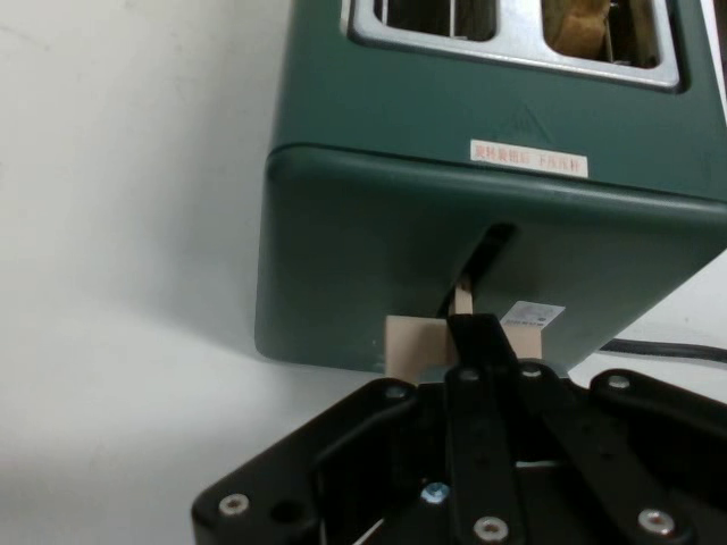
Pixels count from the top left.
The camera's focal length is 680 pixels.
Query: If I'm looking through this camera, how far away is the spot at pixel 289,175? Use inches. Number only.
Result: 6.6
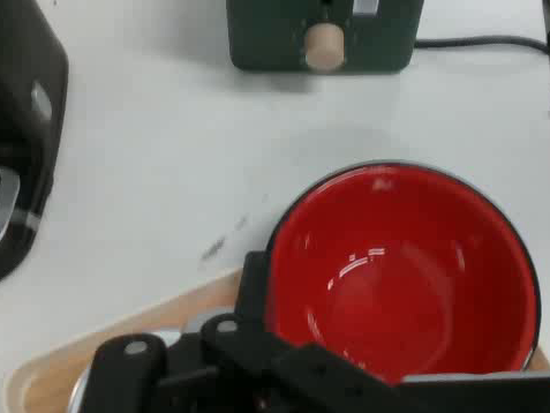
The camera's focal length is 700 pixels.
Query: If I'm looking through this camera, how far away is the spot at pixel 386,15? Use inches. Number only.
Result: 17.9
